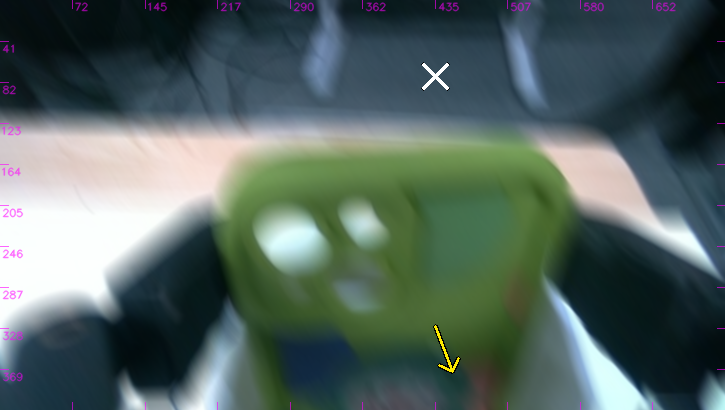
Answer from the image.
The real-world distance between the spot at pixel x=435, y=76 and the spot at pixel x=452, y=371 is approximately 1.5 m.
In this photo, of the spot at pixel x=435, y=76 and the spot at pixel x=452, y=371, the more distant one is the spot at pixel x=435, y=76.
